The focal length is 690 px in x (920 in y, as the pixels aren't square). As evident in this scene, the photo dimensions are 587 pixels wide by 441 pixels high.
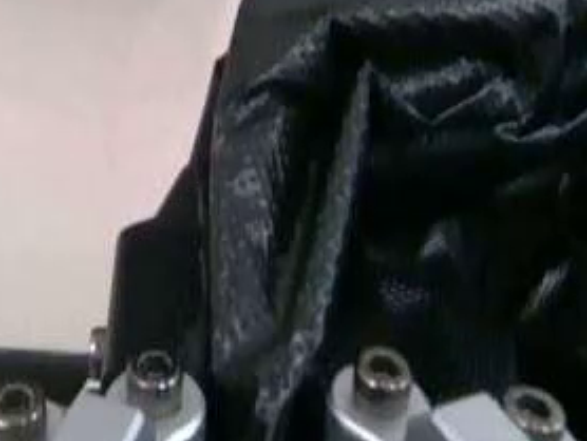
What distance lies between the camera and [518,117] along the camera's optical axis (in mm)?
129

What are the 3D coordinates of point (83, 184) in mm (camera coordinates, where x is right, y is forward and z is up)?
(-173, 552, 22)

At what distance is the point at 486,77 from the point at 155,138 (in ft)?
1.512

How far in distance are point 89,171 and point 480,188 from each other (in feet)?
1.523

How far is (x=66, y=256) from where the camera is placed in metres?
0.581

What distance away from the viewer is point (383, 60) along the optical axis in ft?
0.387

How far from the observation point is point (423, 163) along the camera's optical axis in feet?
0.409

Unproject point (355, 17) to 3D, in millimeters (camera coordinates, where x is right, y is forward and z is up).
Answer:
(10, 114, 25)

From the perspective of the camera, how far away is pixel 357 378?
0.094m

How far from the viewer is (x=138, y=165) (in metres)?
0.569

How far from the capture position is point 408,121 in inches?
4.78

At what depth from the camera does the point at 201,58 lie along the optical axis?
1.782ft

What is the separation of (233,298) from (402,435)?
2.8 cm

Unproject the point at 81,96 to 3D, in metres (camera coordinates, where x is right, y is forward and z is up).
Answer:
(-0.162, 0.510, 0.072)

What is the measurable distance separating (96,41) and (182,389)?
0.438 m

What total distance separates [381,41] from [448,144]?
19 mm

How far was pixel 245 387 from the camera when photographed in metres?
0.097
